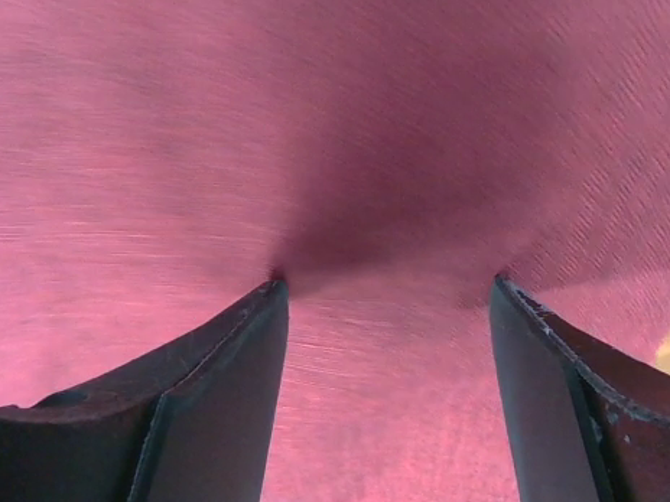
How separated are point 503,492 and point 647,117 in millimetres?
185

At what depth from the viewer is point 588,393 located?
0.076 metres

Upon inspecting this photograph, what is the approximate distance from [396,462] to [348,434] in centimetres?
2.8

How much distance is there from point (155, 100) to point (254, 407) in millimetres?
66

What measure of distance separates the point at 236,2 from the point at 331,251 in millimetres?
64

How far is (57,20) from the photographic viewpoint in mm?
108

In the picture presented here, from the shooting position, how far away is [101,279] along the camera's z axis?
0.158 meters

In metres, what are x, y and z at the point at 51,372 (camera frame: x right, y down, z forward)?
(-0.091, 0.039, 0.193)

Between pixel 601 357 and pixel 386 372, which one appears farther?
pixel 386 372

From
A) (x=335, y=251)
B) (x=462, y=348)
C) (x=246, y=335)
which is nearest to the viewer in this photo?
(x=246, y=335)

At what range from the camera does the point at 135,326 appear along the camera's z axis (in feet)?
0.565

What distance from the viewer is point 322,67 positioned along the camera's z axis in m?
0.109

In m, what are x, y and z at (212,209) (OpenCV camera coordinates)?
(-0.028, -0.010, 0.137)

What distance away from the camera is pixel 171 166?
0.424 feet

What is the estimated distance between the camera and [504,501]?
0.245m

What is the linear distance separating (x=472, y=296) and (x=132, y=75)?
9.8 centimetres

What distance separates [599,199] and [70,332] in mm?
152

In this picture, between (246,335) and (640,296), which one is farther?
(640,296)

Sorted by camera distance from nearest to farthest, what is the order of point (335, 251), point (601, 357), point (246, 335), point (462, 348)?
point (601, 357)
point (246, 335)
point (335, 251)
point (462, 348)

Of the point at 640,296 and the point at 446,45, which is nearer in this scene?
the point at 446,45

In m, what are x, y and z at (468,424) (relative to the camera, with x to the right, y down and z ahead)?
(0.048, 0.062, 0.201)

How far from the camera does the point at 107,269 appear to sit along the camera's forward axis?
0.510ft

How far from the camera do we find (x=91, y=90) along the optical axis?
11.8 cm
